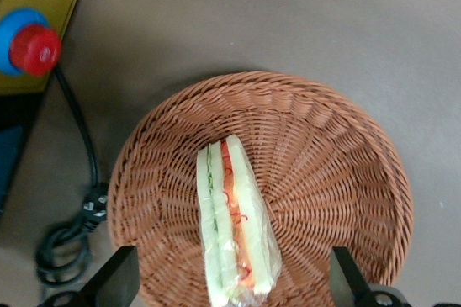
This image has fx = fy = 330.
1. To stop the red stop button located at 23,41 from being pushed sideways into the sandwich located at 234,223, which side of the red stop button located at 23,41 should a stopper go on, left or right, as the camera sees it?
right
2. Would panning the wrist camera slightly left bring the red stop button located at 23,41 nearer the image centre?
yes
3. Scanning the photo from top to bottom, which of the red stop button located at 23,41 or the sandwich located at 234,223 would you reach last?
the sandwich
